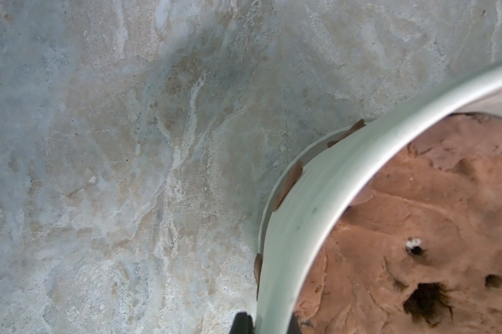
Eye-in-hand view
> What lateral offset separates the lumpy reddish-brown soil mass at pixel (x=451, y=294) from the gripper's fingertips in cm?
8.9 cm right.
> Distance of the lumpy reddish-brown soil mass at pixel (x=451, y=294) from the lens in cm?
11.4 cm.
